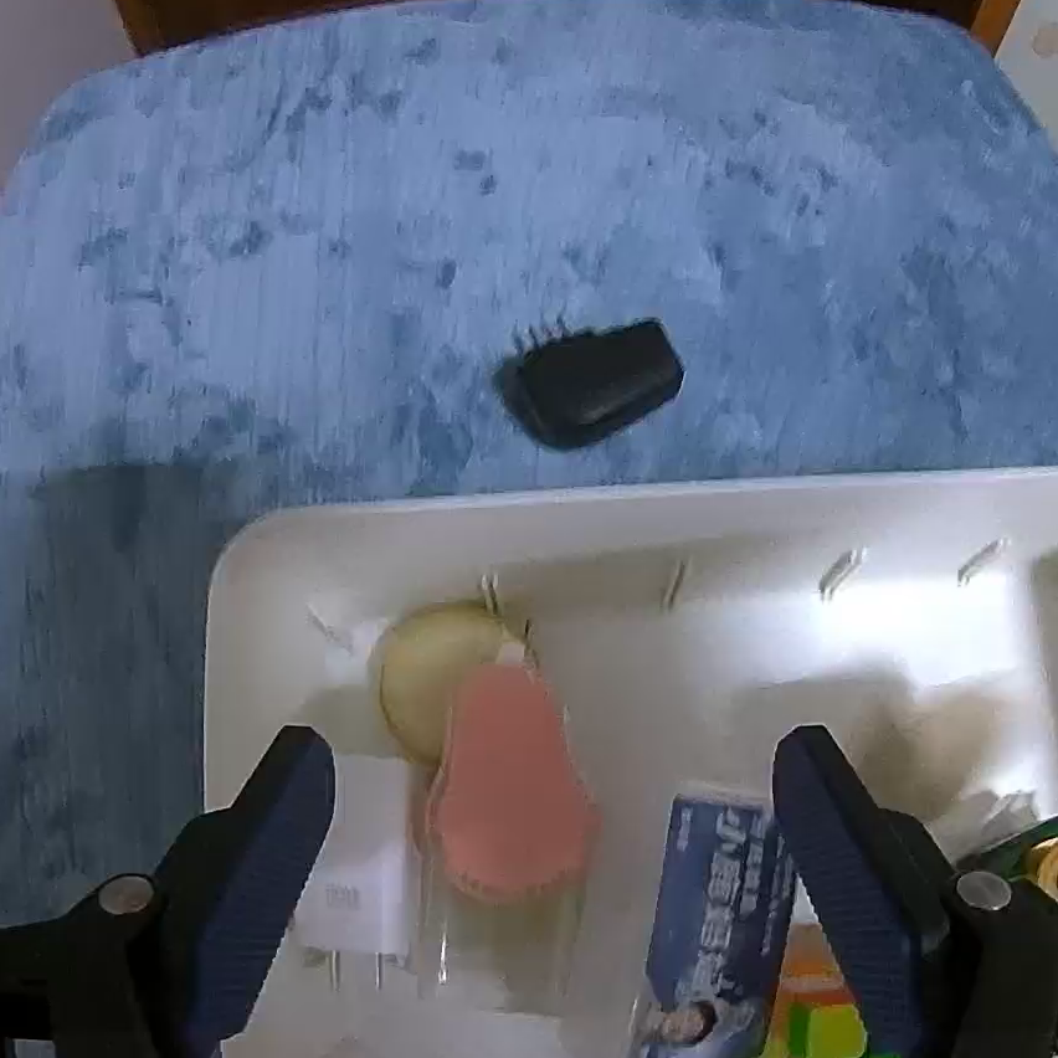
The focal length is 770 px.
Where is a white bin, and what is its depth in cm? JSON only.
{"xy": [247, 655], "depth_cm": 18.5}
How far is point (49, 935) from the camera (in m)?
0.067
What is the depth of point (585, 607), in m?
0.253
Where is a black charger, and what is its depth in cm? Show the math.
Pixel: (589, 381)
Edge pixels: (567, 333), (617, 433)
Apparent size = sqrt((617 - 567)^2 + (433 - 333)^2) = 112 px
Actual size ≈ 4.1 cm
Depth = focal length * actual size / apparent size = 770 * 4.1 / 112 = 28.2 cm
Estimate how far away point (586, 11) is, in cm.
38.0
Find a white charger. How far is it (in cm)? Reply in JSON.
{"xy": [359, 903], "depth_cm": 17.9}
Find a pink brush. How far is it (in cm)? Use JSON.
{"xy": [508, 785], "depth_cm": 19.7}
